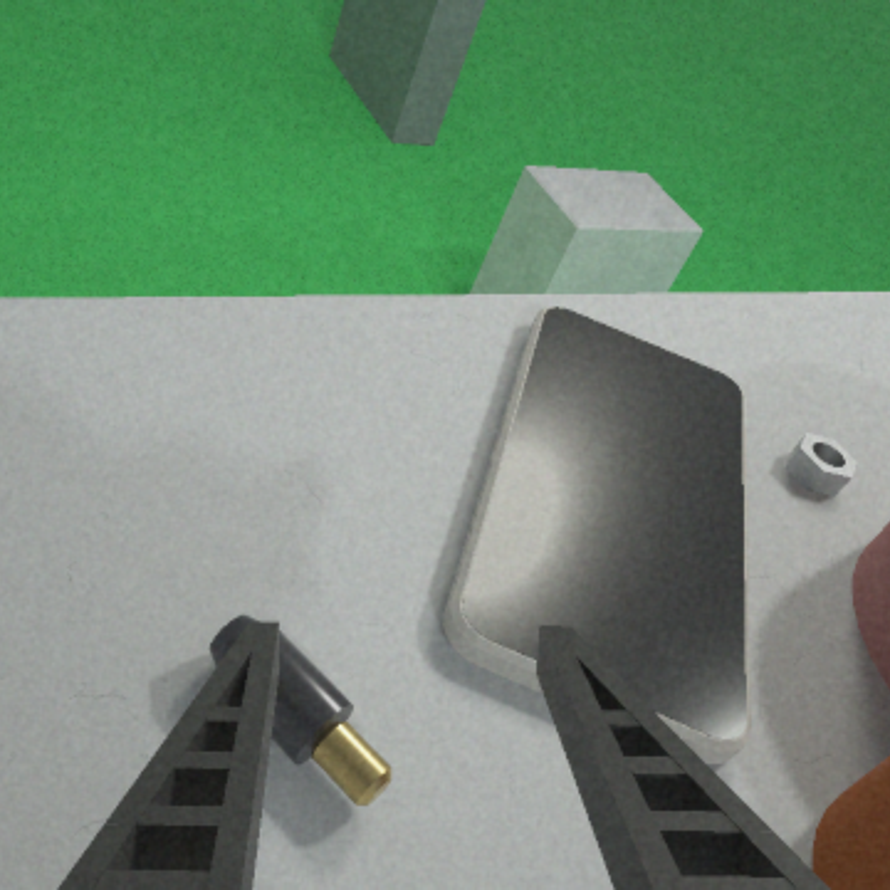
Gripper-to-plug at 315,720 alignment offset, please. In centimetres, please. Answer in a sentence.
Move 1.4cm left and 2.9cm down to align with the plug at 315,720.
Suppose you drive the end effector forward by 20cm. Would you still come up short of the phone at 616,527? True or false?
false
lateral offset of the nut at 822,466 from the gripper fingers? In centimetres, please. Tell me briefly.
Around 12.8cm right.
